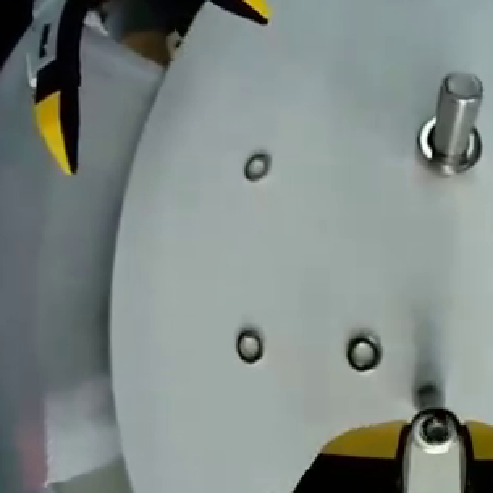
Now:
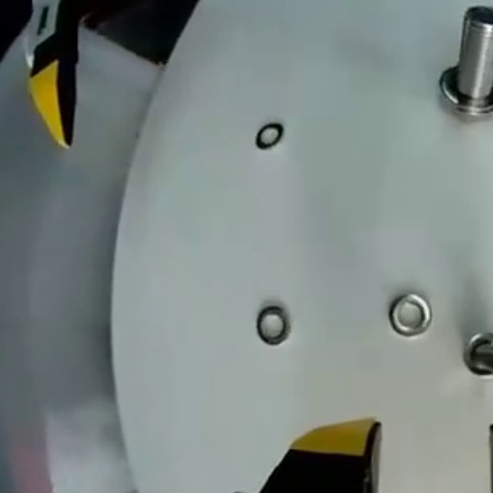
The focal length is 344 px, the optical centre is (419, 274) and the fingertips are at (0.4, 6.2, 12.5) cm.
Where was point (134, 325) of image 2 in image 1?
[127, 328]
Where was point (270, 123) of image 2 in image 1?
[258, 154]
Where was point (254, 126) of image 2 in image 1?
[243, 156]
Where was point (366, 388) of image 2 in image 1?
[324, 412]
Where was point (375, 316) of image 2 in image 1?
[335, 350]
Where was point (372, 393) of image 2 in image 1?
[329, 416]
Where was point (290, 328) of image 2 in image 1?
[264, 351]
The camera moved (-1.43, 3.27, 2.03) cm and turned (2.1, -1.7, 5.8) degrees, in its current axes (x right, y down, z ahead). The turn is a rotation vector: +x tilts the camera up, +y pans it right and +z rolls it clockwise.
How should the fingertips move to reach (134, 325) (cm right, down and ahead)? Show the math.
Same point in image 1: (127, 328)
Lens distortion: too large to triangulate
Estimated depth ≈ 15.9 cm
Right of the camera ≈ -17.8 cm
Down from the camera ≈ 3.2 cm
From the fingertips = (right, down, depth) − fingertips = (-17.8, 3.2, 15.9) − (0.4, 6.2, 12.5) = (-18.2, -3.0, 3.4) cm
Between the fingers? no
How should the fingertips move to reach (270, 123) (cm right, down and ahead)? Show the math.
Same point in image 1: (258, 154)
Lens distortion: too large to triangulate
Estimated depth ≈ 18.2 cm
Right of the camera ≈ -9.1 cm
Down from the camera ≈ -9.2 cm
From the fingertips = (right, down, depth) − fingertips = (-9.1, -9.2, 18.2) − (0.4, 6.2, 12.5) = (-9.5, -15.4, 5.7) cm
Between the fingers? no
